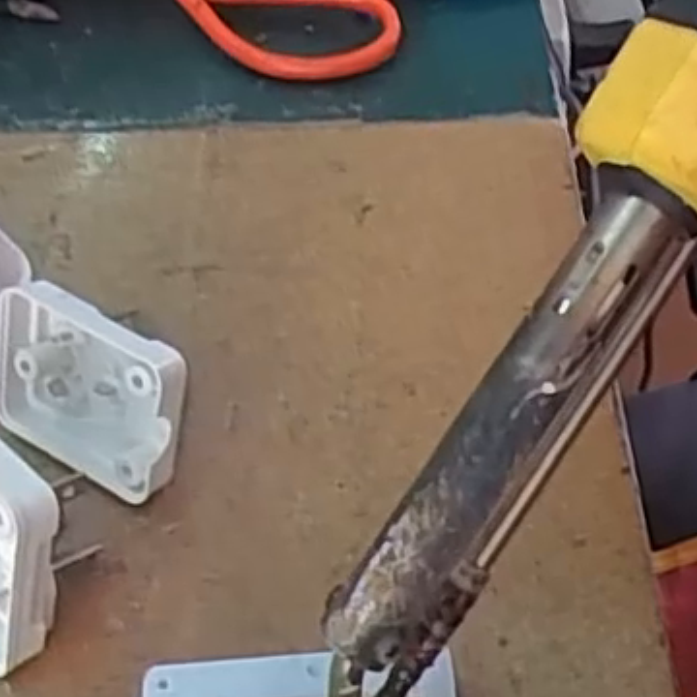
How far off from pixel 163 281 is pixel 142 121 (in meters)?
0.073

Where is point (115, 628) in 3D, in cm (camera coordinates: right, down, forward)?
(-5.0, 6.1, 24.1)

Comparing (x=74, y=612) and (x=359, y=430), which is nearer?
(x=74, y=612)

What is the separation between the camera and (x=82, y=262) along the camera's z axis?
0.312m

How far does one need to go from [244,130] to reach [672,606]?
0.214m

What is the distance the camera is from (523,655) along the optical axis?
23.2 cm

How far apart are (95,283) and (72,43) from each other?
4.63 inches

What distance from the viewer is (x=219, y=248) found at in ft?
1.037

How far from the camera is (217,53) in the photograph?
1.233 feet

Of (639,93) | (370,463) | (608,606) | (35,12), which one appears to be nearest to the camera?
(639,93)

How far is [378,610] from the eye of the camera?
0.559ft

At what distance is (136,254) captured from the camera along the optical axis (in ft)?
1.035

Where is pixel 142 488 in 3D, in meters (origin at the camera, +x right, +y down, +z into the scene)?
(-0.047, 0.032, 0.257)

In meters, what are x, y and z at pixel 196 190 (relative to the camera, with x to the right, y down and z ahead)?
(-0.044, -0.046, 0.331)

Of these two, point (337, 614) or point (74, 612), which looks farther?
point (74, 612)

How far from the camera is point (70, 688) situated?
0.763ft

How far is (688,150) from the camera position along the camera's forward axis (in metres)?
0.160

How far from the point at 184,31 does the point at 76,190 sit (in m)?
0.082

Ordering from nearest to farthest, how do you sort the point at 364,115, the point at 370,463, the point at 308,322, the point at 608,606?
the point at 608,606 → the point at 370,463 → the point at 308,322 → the point at 364,115

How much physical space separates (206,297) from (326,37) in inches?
5.06

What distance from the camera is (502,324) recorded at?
0.295 metres

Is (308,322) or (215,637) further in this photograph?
(308,322)

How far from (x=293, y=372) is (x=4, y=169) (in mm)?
120
